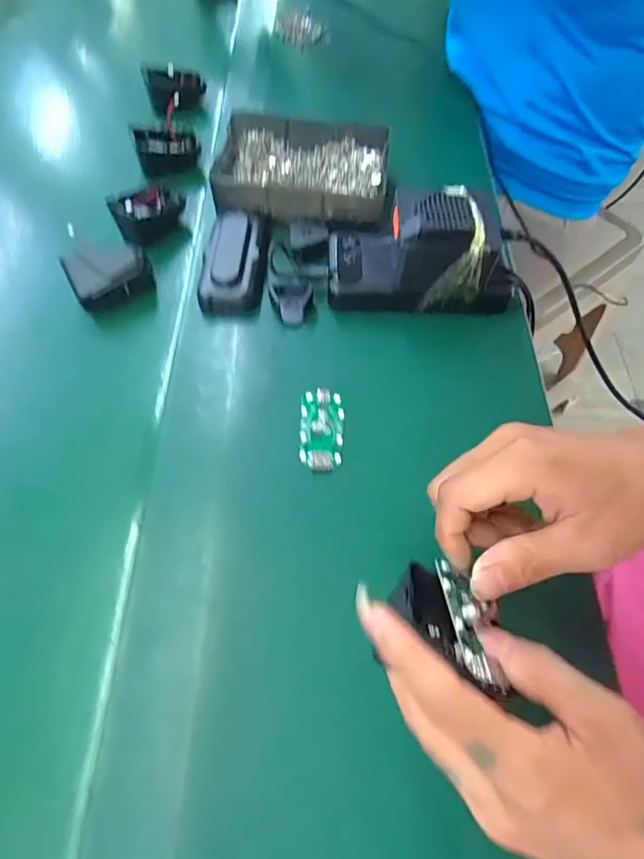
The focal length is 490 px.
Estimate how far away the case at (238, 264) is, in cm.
42.8
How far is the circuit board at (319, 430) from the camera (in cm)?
36.3
